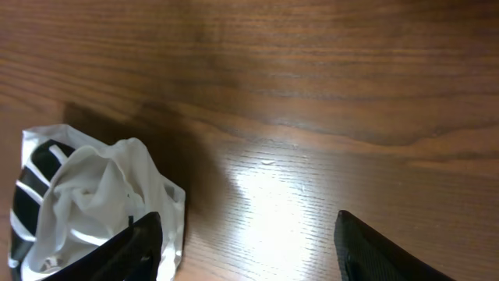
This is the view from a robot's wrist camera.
Measured along the approach axis, the fingertips are short of the cloth located at (90, 183) by 12.7 cm.
To bring the tool in line with the cloth located at (90, 183), nudge it left.
